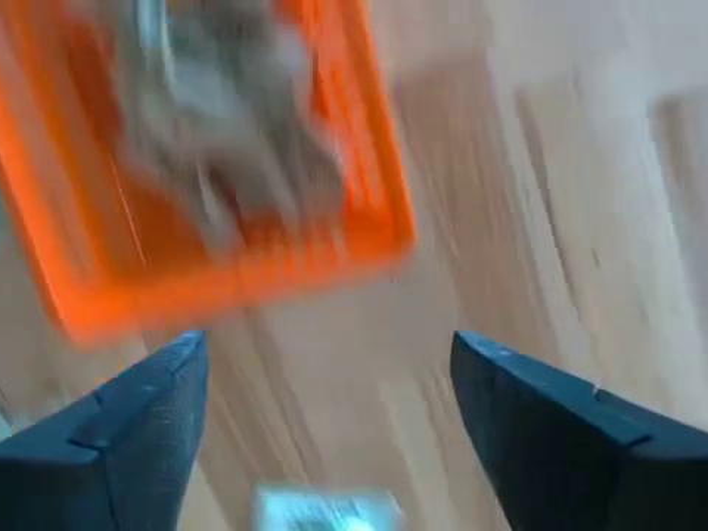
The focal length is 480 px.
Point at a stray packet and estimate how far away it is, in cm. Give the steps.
Location: (294, 509)
Edge pixels: (255, 508), (398, 508)
Apparent size = 398 - 255 = 143 px
Physical size ~ 6.5 cm
Depth = focal length * physical size / apparent size = 480 * 6.5 / 143 = 21.8 cm
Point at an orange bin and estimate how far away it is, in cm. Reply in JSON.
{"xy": [130, 275], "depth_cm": 18.5}
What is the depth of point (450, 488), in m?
0.215
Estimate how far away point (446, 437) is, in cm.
21.1
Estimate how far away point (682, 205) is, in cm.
19.0
